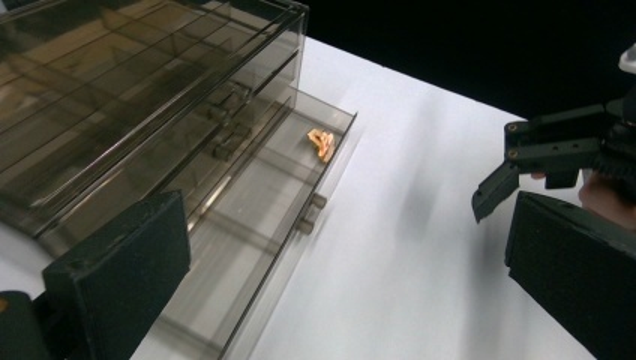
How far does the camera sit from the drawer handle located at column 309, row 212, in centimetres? Depth: 24.6 centimetres.
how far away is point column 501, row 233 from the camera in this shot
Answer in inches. It's roughly 11.2 inches from the lens.
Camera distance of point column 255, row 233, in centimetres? I'd estimate 24.2 centimetres.
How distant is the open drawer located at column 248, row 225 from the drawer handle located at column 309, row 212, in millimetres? Around 47 millimetres.
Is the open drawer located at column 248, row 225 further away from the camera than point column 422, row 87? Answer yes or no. no
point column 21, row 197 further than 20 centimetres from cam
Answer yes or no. no
